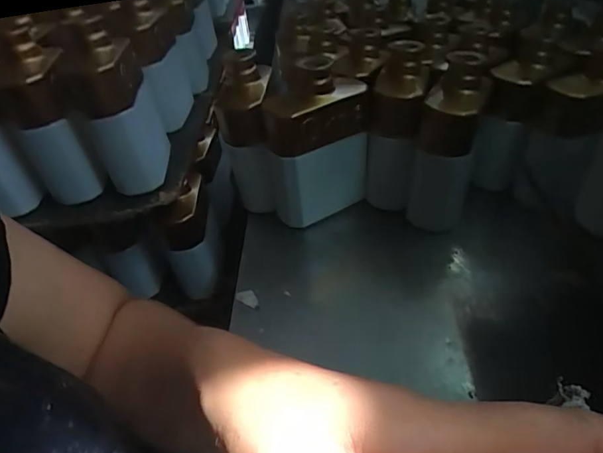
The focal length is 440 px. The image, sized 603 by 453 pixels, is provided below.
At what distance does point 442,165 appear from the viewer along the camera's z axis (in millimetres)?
426

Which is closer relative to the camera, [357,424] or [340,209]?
[357,424]

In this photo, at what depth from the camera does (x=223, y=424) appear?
14.5cm

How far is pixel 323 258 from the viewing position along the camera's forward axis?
462 millimetres

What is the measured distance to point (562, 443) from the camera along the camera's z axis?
0.374ft

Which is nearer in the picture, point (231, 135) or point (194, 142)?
point (231, 135)

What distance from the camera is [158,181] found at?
47.6 cm

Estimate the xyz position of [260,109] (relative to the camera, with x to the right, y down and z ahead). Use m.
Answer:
(-0.039, -0.113, 0.423)

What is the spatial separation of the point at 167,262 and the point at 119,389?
1.060 feet

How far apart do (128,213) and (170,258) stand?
10.1cm

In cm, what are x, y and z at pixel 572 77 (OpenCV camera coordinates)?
(26.4, -14.5, 42.2)

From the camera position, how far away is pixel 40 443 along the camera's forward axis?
162mm

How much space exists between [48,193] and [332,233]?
0.995 feet

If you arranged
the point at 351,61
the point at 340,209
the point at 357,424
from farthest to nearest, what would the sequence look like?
the point at 340,209 → the point at 351,61 → the point at 357,424

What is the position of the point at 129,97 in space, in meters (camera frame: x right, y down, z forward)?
(-0.162, -0.122, 0.419)

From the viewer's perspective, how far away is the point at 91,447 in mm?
182

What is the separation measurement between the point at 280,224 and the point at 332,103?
0.503ft

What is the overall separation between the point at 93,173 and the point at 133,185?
0.043 metres

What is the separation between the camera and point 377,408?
5.14 inches

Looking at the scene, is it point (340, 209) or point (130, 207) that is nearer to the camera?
point (130, 207)

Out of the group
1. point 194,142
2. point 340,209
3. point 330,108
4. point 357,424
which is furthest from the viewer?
point 194,142

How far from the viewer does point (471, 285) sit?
0.407 metres

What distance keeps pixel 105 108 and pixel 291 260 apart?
23.2 centimetres
